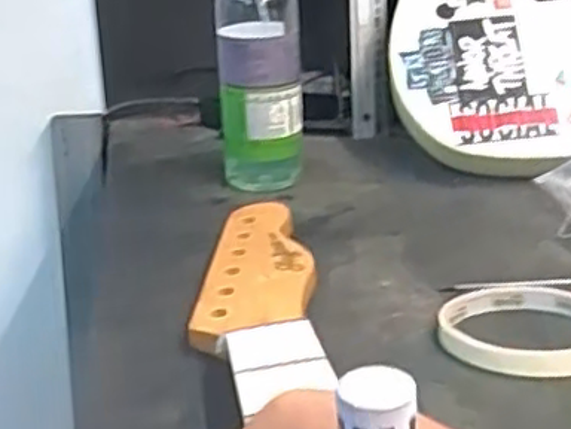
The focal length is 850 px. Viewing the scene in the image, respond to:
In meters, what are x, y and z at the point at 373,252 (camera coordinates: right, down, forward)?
(0.060, 0.025, 0.576)

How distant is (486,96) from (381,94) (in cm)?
14.3

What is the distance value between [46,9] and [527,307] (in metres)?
0.65

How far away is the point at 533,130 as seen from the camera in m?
0.67

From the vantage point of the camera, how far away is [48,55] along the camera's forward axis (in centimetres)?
99.4

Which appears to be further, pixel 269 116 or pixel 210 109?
pixel 210 109

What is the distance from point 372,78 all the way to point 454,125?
149 mm

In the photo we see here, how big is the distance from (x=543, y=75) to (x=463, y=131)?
0.270ft

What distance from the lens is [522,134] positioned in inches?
26.53

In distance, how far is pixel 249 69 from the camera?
66.2 centimetres

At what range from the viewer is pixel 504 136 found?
676 millimetres

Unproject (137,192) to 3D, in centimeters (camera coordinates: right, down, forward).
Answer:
(-12.6, -1.9, 72.9)

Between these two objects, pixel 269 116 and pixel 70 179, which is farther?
pixel 70 179

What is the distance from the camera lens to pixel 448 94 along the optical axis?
2.266 feet

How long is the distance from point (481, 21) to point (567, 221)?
0.677ft

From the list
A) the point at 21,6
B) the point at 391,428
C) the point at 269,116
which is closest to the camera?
the point at 391,428

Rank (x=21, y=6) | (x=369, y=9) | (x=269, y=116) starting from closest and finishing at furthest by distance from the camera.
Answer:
1. (x=269, y=116)
2. (x=369, y=9)
3. (x=21, y=6)

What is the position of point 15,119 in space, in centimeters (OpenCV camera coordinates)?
(-33.2, -11.7, 105.2)

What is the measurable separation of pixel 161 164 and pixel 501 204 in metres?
0.32

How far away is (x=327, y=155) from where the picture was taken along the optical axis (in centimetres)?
78.9

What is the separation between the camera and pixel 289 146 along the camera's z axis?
2.303 feet

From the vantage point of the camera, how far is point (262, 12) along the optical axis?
2.231ft

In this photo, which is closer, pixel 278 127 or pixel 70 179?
pixel 278 127
